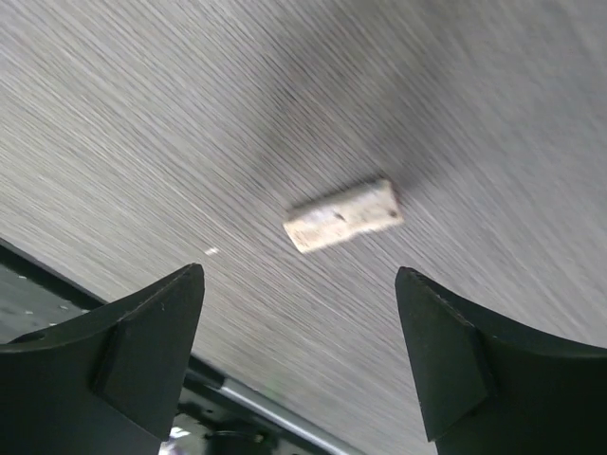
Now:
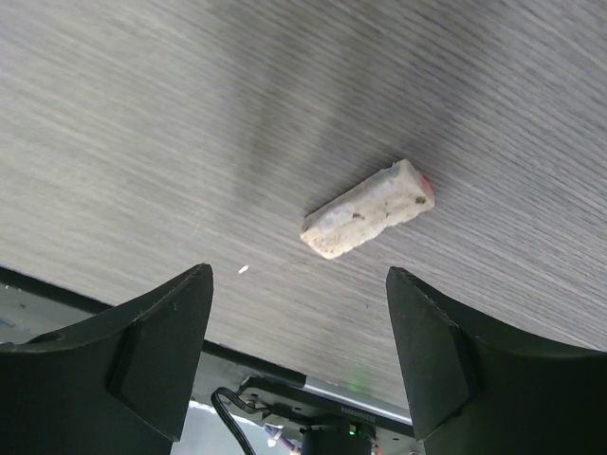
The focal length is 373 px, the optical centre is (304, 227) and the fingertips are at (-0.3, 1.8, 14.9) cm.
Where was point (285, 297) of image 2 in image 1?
[240, 286]
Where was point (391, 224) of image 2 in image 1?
[364, 230]
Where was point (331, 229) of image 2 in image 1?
[314, 225]
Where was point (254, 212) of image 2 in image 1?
[244, 197]
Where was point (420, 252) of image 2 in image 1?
[374, 263]
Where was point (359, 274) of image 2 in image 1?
[317, 275]
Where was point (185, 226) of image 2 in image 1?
[172, 196]
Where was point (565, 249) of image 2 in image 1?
[481, 281]
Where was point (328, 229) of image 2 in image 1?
[311, 224]
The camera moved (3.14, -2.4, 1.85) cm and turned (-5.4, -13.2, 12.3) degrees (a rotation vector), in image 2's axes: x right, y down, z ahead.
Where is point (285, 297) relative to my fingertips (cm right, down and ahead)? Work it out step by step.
In image 1: (240, 286)
Lens distortion: small
Without the rotation = (240, 286) rotated by (5.4, 13.2, -12.3) degrees = (336, 253)
Parallax in x = 336 − 285 = 51 px
Pixels from centre = 336 − 304 = 32 px
Depth = (focal length × move right − pixels from centre × move ahead) / parallax = (373 × 3.14 − 32 × 1.85) / 51 = (1171.22 − 59.2) / 51 = 1112.02 / 51 = 21.8 cm
Right of the camera = (x − centre x) × depth / focal length = (285 − 304) × 21.8 / 373 = -1.1 cm
Down from the camera = (y − centre y) × depth / focal length = (297 − 227) × 21.8 / 373 = 4.1 cm
Offset = (right, down, depth) − fingertips = (-1.1, 4.1, 21.8) − (-0.3, 1.8, 14.9) = (-0.8, 2.3, 6.9) cm
Would closing now pinch that exact spot? no
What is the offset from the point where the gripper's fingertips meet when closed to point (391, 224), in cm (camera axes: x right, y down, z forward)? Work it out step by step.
In image 1: (364, 230)
Lens distortion: small
Without the rotation = (364, 230) rotated by (5.4, 13.2, -12.3) degrees = (452, 170)
Parallax in x = 452 − 391 = 61 px
Pixels from centre = 452 − 304 = 148 px
Depth = (focal length × move right − pixels from centre × move ahead) / parallax = (373 × 3.14 − 148 × 1.85) / 61 = (1171.22 − 273.8) / 61 = 897.42 / 61 = 14.7 cm
Right of the camera = (x − centre x) × depth / focal length = (391 − 304) × 14.7 / 373 = 3.4 cm
Down from the camera = (y − centre y) × depth / focal length = (224 − 227) × 14.7 / 373 = -0.1 cm
Offset = (right, down, depth) − fingertips = (3.4, -0.1, 14.7) − (-0.3, 1.8, 14.9) = (3.7, -1.9, -0.2) cm
Would closing now pinch that exact spot? maybe
